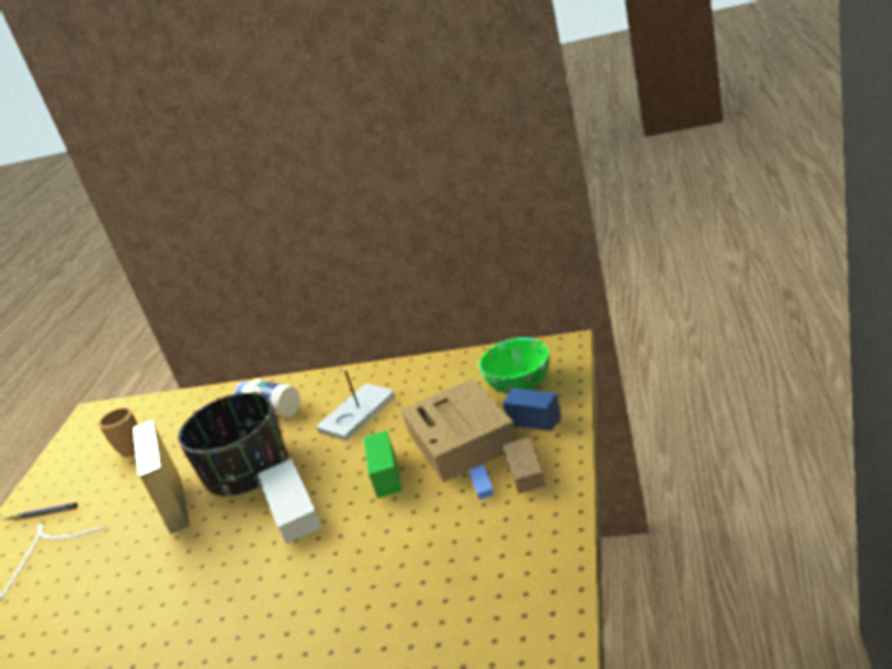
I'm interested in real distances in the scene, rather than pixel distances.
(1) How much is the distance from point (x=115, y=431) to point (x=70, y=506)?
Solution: about 0.117 m
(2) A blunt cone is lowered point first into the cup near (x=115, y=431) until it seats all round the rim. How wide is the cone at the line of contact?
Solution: about 0.042 m
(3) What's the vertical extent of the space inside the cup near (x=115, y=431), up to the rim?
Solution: about 0.056 m
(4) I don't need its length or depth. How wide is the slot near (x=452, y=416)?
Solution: about 0.021 m
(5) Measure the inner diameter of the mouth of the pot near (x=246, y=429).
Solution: about 0.120 m
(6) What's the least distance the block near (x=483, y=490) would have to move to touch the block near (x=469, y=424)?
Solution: about 0.012 m
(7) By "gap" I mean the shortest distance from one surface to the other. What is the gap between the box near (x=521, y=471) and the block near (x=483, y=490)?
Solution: about 0.027 m
